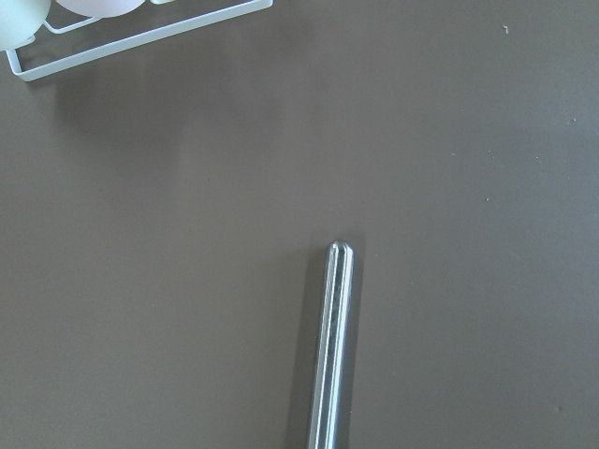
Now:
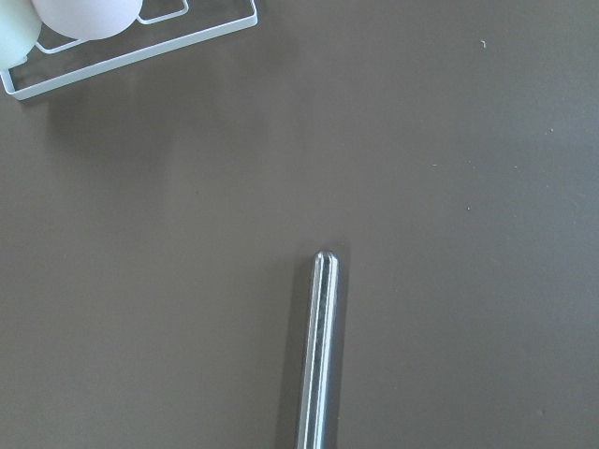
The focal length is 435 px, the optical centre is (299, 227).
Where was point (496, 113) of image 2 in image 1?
[518, 102]
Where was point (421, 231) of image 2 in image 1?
[438, 222]
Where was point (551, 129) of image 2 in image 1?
[574, 119]
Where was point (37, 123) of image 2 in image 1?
[45, 105]
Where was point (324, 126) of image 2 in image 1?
[340, 113]
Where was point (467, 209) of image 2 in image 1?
[486, 200]
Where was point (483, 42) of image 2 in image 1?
[505, 28]
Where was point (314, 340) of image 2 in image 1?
[328, 333]
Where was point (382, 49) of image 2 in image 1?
[401, 33]
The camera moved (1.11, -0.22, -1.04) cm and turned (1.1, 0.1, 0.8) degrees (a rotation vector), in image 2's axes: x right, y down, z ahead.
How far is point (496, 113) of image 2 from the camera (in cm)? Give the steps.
Same point in image 1: (518, 102)
Lens distortion: small
Corrected for the turn = (518, 102) rotated by (-1.1, -0.1, -0.8) degrees = (514, 108)
Parallax in x = 514 - 496 = 18 px
Pixels from centre = 514 - 299 = 215 px
Depth = (focal length × move right - pixels from centre × move ahead) / parallax = (435 × 1.11 - 215 × (-1.04)) / 18 = (482.85 - (-223.6)) / 18 = 706.45 / 18 = 39.2 cm
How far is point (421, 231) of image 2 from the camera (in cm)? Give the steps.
Same point in image 1: (438, 222)
Lens distortion: small
Corrected for the turn = (438, 222) rotated by (-1.1, -0.1, -0.8) degrees = (437, 228)
Parallax in x = 437 - 421 = 16 px
Pixels from centre = 437 - 299 = 138 px
Depth = (focal length × move right - pixels from centre × move ahead) / parallax = (435 × 1.11 - 138 × (-1.04)) / 16 = (482.85 - (-143.52)) / 16 = 626.37 / 16 = 39.1 cm
